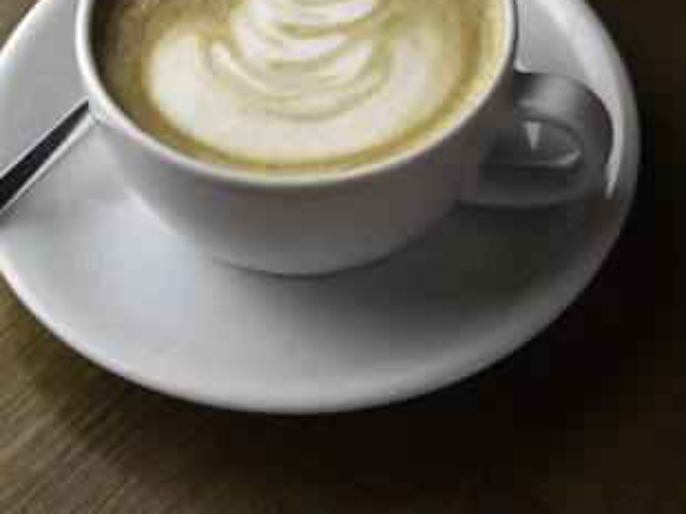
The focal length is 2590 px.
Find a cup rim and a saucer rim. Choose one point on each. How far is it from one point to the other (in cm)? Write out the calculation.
Cup rim: pixel (251, 176), depth ≈ 56.2 cm
Saucer rim: pixel (341, 393), depth ≈ 57.7 cm
Offset in the image plane ≈ 5.3 cm
Depth offset = 57.7 − 56.2 = 1.5 cm
Total distance = √(offset in the image plane² + depth offset²) = √(5.3² + 1.5²) = 5.5 cm
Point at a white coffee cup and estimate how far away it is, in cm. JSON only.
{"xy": [364, 191], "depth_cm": 56.7}
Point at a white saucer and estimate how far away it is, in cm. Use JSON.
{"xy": [290, 317], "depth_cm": 59.6}
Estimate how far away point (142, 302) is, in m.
0.595
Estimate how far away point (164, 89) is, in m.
0.586
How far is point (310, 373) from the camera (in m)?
0.582
